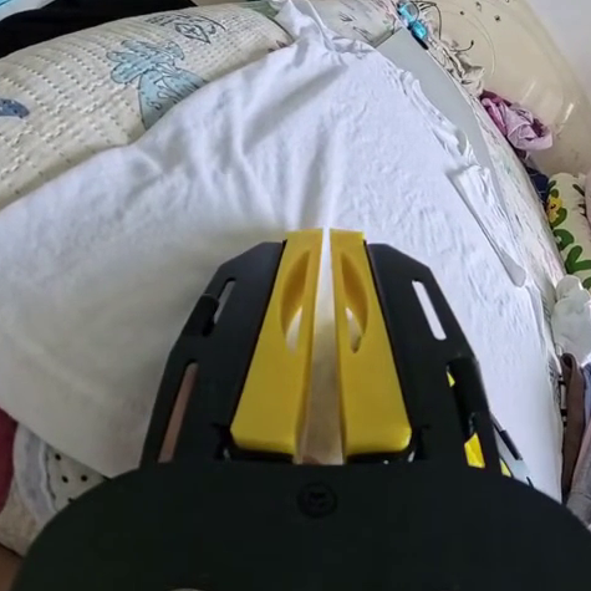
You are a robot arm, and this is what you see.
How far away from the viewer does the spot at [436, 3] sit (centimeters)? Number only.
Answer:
133.9
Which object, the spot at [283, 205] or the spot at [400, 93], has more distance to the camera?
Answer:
spot at [400, 93]
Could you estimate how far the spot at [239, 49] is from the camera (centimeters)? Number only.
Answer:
25.1
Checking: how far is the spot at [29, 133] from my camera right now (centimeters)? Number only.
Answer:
11.3
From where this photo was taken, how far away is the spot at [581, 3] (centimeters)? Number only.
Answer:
107.0
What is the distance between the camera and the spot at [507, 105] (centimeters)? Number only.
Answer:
154.7
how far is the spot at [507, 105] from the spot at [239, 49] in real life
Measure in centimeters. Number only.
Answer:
199.1
